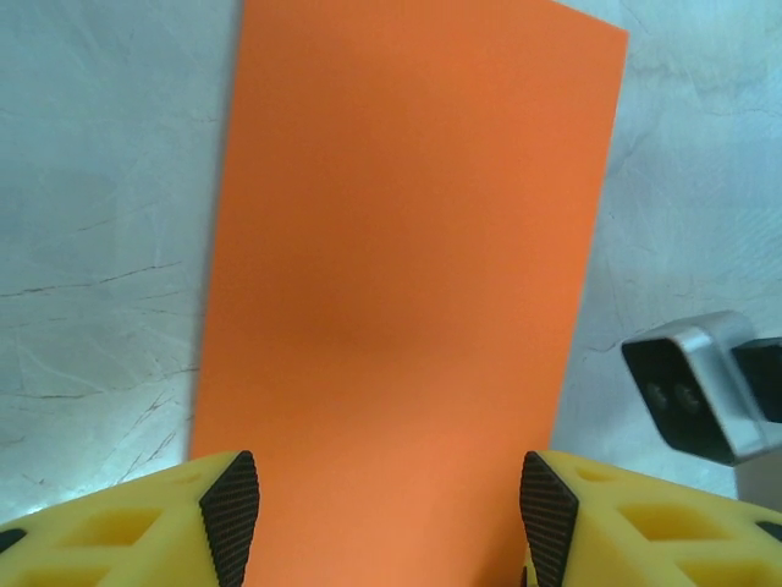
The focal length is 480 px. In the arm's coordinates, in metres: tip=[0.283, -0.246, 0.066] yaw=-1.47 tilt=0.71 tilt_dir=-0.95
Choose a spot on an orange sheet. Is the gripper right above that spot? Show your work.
Orange sheet: pixel (419, 143)
Going straight down, the gripper lands at: (281, 408)
Gap right in the image ≈ 0.046 m
Gap up in the image ≈ 0.074 m
Image right, in the arm's axes = (cos(yaw), sin(yaw)) = (cos(-1.47), sin(-1.47)) = (0.101, -0.995)
Image up, in the arm's axes = (-sin(yaw), cos(yaw)) = (0.995, 0.101)
Move = gap right × image right + gap up × image up = 0.046 × (0.101, -0.995) + 0.074 × (0.995, 0.101) = (0.078, -0.038) m
Goal = tip + move = (0.283, -0.246) + (0.078, -0.038) = (0.361, -0.284) m
Distance to move = √(0.078² + (-0.038)²) = 0.087 m
Lined up (within 0.02 m)? 0.087 ≥ 0.02, so no
